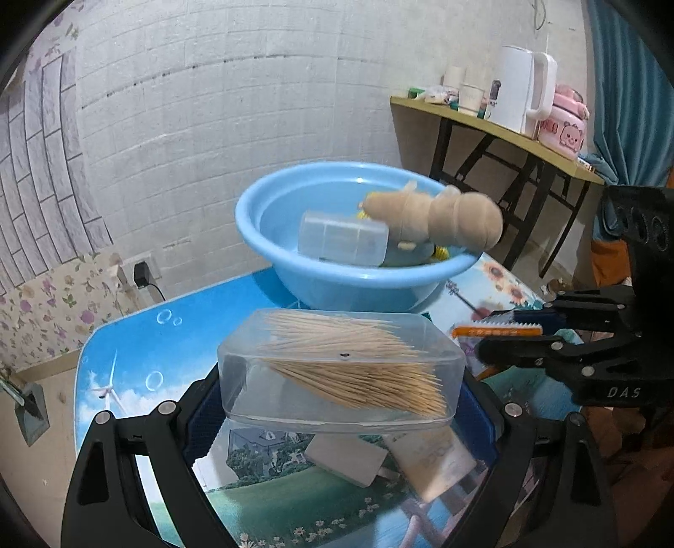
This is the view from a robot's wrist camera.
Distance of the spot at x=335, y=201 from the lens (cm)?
roughly 35.0cm

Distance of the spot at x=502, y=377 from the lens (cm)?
roughly 20.3cm

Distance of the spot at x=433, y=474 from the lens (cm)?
roughly 12.6cm

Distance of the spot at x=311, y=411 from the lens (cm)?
roughly 7.6cm

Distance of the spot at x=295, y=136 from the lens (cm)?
roughly 61.8cm

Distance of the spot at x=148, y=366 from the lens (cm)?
roughly 19.3cm

